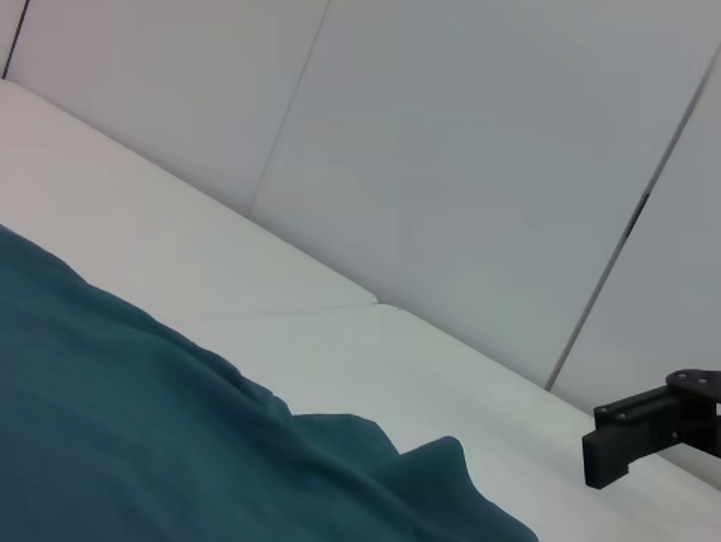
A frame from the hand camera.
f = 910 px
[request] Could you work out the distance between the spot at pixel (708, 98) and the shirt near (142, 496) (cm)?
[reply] 61.8
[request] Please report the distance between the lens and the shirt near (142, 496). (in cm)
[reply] 40.8
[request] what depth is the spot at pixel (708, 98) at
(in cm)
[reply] 80.5
